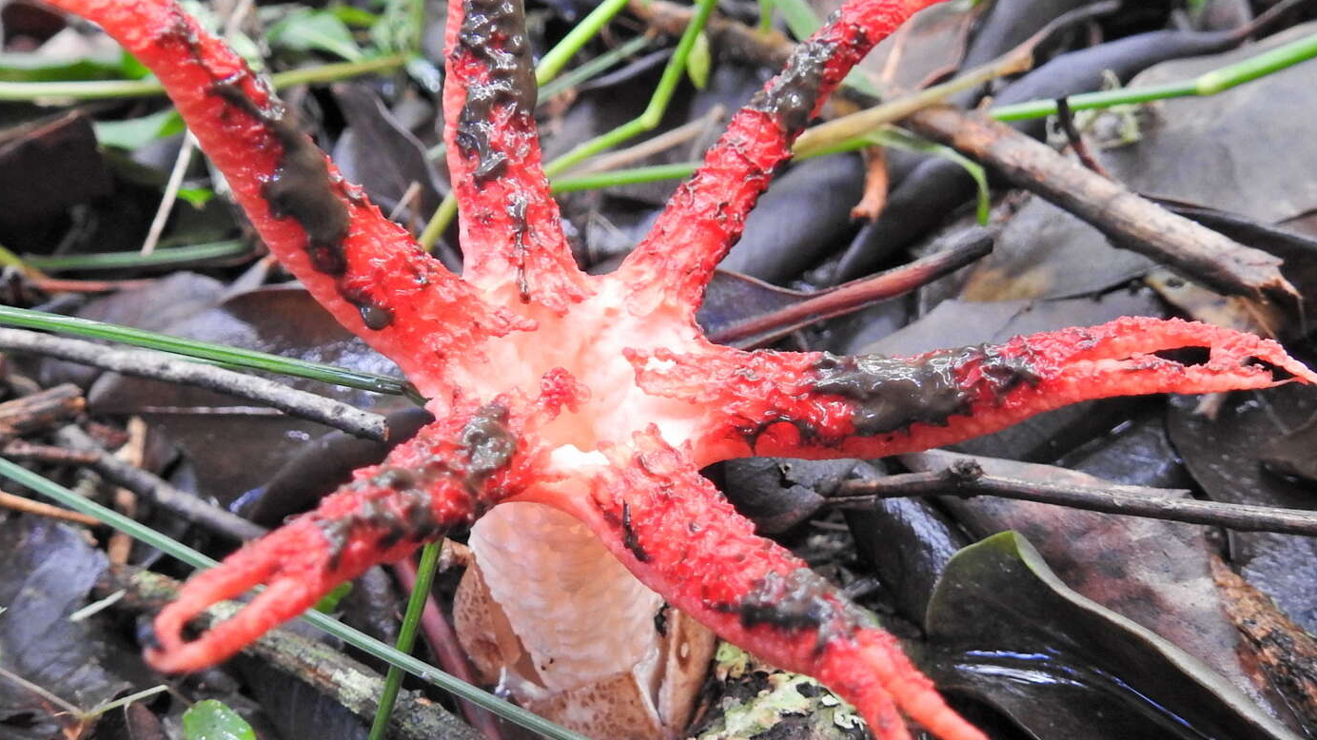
range the red tentacle arm at (950, 385) to the dark decaying leaf at (1111, 560) - 0.041 m
farther from viewpoint the red tentacle arm at (950, 385) vs the dark decaying leaf at (1111, 560) - the dark decaying leaf
